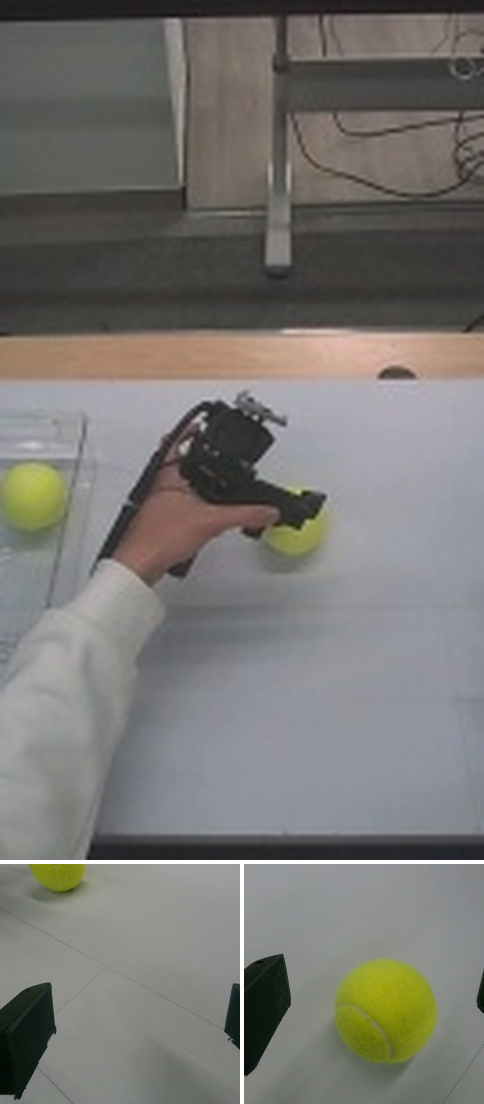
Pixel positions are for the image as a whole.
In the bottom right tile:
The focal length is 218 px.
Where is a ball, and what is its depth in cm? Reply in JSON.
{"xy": [386, 1010], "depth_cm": 11.4}
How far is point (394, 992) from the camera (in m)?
0.116
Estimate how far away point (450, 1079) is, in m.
0.165
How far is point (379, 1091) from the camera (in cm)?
15.5
